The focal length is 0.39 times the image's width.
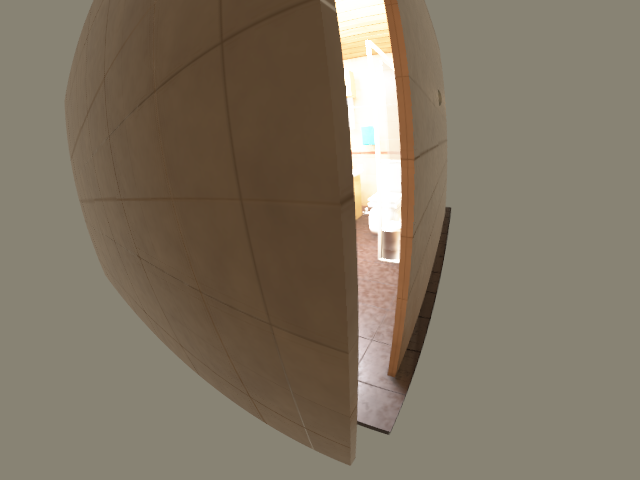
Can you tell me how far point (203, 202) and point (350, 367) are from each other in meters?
0.483

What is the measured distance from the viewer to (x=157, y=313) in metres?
1.253

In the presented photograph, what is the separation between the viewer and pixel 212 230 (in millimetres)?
530

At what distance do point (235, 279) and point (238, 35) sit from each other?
1.660 feet

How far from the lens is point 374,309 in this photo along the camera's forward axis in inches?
74.41

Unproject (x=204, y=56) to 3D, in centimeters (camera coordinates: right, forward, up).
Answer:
(-22.0, 35.0, 35.0)

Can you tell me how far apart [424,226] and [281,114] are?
110.0 cm

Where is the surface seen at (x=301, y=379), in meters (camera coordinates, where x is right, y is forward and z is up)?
(-0.050, 0.604, -0.379)

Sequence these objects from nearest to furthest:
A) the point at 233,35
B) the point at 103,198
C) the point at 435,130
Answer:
the point at 233,35, the point at 103,198, the point at 435,130

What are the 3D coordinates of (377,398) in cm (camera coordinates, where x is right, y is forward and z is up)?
(31.8, 116.3, -87.7)

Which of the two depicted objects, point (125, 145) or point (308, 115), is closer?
point (308, 115)

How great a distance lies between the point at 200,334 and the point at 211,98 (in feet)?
2.900

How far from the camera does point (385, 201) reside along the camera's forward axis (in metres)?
2.906

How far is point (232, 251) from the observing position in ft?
1.698

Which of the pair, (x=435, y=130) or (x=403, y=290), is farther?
(x=435, y=130)

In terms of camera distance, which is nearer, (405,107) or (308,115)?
(308,115)

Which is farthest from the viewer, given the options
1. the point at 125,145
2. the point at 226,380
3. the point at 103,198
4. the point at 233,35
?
the point at 103,198

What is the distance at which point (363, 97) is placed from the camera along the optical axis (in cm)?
368.7

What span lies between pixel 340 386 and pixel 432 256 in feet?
6.114

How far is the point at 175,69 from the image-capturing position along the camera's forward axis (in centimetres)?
40.1

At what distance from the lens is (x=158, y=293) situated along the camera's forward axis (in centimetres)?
103.4

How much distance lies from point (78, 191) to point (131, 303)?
183.5 centimetres

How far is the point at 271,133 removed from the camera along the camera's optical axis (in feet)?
1.143
